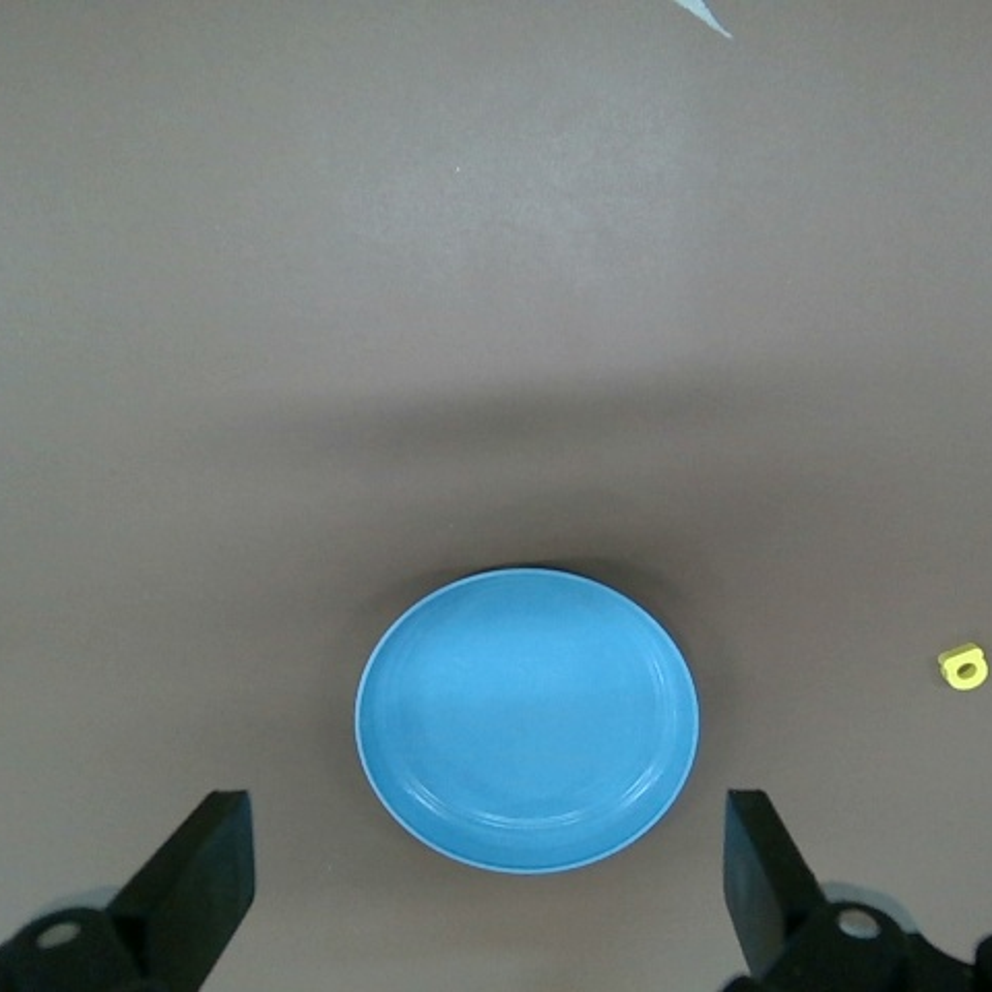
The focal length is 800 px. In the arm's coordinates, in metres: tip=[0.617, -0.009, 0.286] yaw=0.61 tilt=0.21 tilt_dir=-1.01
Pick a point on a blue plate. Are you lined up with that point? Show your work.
Blue plate: pixel (528, 722)
Spot straight below the gripper: (527, 463)
Gap right in the picture ≈ -0.004 m
Gap up in the picture ≈ -0.156 m
Picture right, in the arm's axes = (cos(yaw), sin(yaw)) = (cos(0.61), sin(0.61)) = (0.820, 0.573)
Picture up, in the arm's axes = (-sin(yaw), cos(yaw)) = (-0.573, 0.820)
Move = gap right * picture right + gap up * picture up = -0.004 * (0.820, 0.573) + (-0.156) * (-0.573, 0.820) = (0.086, -0.130) m
Goal = tip + move = (0.617, -0.009) + (0.086, -0.130) = (0.703, -0.139) m
Length of the move = sqrt(0.086^2 + (-0.130)^2) = 0.156 m
Lined up (within 0.02 m)? 0.156 >= 0.02, so no
